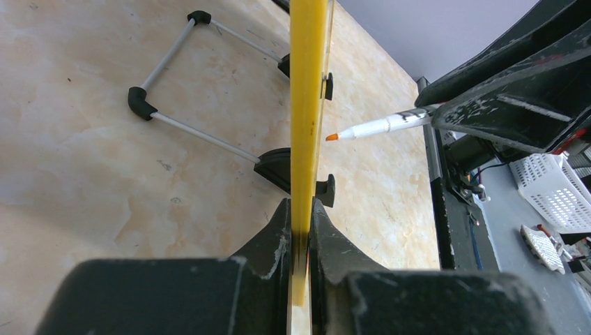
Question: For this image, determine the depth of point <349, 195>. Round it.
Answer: 0.32m

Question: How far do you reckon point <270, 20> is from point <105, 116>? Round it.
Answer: 0.28m

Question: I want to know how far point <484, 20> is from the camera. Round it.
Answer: 0.69m

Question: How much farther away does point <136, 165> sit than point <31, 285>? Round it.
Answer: 0.06m

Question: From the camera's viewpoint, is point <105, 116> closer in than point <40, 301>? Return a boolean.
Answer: false

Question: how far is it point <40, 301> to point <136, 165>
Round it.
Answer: 0.08m

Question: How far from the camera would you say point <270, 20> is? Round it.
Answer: 0.40m

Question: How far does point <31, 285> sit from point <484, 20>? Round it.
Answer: 0.87m

